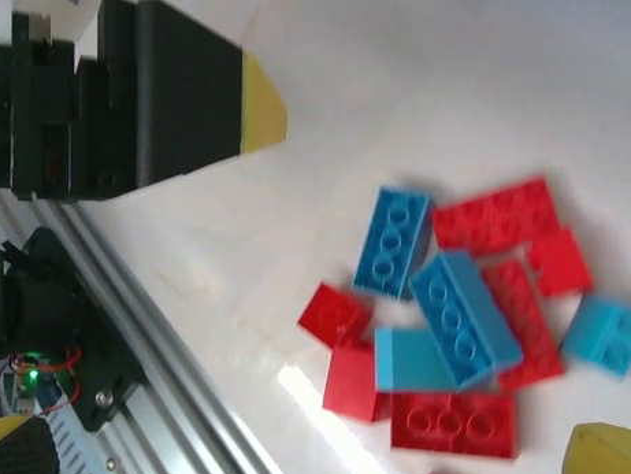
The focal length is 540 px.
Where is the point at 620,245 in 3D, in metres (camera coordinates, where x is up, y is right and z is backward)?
(-0.005, 0.158, -0.280)

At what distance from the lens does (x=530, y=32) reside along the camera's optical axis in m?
0.328

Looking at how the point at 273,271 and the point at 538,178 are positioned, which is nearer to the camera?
the point at 538,178

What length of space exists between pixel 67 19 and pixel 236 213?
1.206 feet

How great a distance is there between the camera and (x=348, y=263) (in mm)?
351

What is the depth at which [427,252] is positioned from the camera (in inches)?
12.76

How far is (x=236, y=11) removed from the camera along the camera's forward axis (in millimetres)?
450

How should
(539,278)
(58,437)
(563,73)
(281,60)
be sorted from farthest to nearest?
(58,437) → (281,60) → (563,73) → (539,278)

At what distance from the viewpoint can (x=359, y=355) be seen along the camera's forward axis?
30.1 cm

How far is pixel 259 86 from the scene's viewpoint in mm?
191

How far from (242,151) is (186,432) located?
0.886 ft

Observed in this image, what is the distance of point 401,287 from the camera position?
30.6 centimetres

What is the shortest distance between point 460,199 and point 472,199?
2.2cm

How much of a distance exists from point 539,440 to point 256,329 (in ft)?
0.619

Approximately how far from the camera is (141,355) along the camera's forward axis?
0.420 m

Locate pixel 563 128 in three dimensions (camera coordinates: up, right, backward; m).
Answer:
(0.061, 0.139, -0.307)

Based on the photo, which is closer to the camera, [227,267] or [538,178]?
[538,178]

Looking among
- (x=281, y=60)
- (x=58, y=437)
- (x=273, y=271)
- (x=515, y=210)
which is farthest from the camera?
(x=58, y=437)

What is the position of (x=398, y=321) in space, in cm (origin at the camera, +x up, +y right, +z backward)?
(-5.1, 5.0, -32.6)

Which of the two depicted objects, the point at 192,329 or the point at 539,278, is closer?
the point at 539,278

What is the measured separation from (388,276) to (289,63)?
0.632 feet

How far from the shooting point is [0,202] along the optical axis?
555 mm

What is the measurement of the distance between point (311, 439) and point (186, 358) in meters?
0.119
